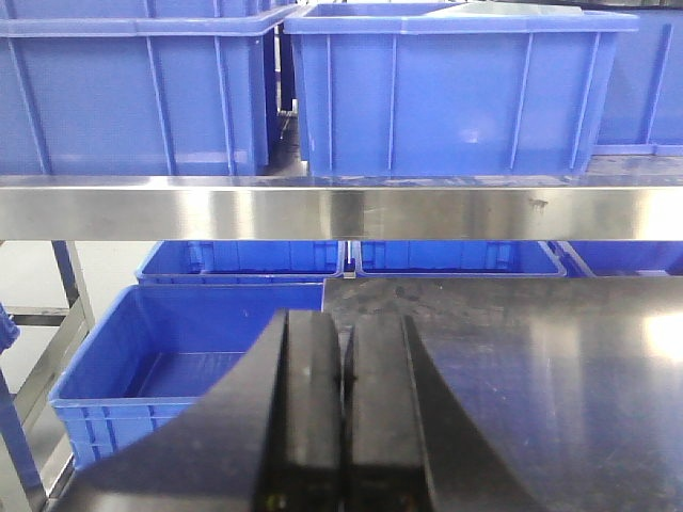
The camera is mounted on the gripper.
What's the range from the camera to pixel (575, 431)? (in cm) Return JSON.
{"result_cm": 37.9}
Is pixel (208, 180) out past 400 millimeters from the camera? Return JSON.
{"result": true}
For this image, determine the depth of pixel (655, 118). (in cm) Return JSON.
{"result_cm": 62.4}
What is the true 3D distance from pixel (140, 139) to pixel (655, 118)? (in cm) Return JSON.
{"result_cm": 58.9}
